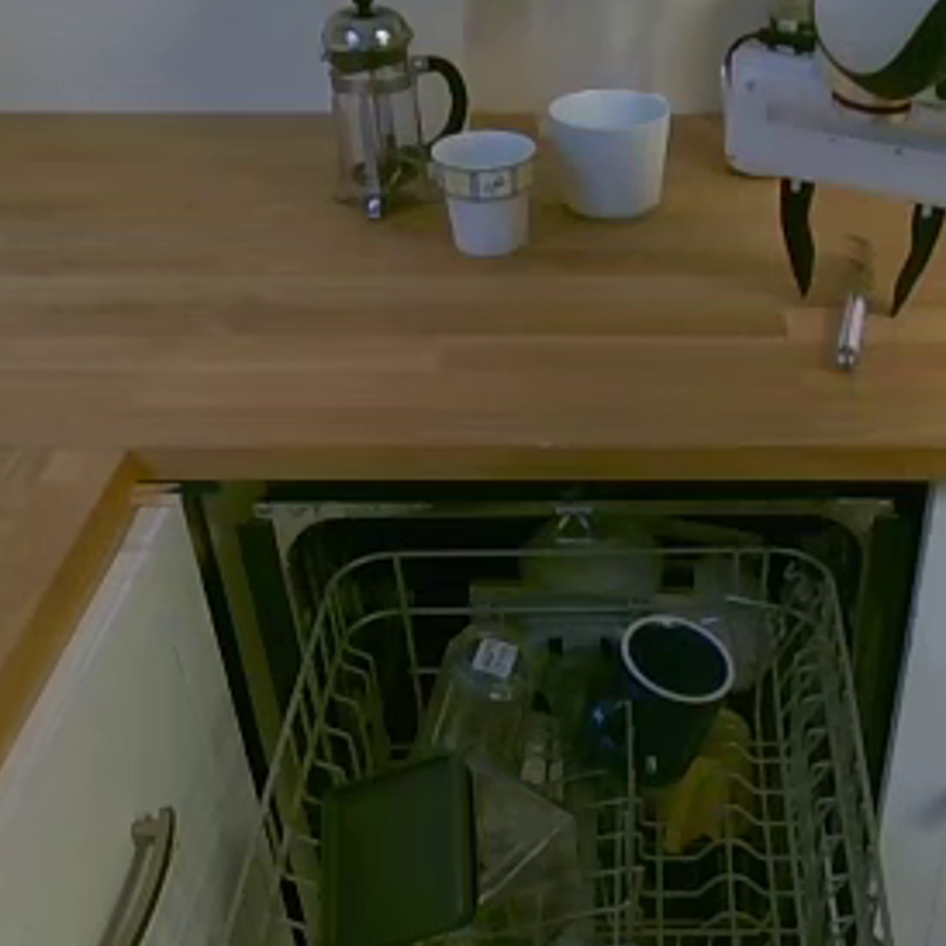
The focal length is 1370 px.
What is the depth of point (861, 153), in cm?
92.2
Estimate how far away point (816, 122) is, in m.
0.923
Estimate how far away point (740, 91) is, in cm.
92.7
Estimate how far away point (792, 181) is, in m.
0.964
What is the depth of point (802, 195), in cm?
96.8
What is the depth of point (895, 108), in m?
0.887
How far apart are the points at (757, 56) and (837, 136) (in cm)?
7.6
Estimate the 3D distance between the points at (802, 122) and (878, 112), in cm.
6.1
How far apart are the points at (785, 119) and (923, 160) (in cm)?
9.8
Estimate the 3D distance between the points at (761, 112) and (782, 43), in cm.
4.6
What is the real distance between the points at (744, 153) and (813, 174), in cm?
5.1
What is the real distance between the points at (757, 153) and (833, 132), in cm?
5.8
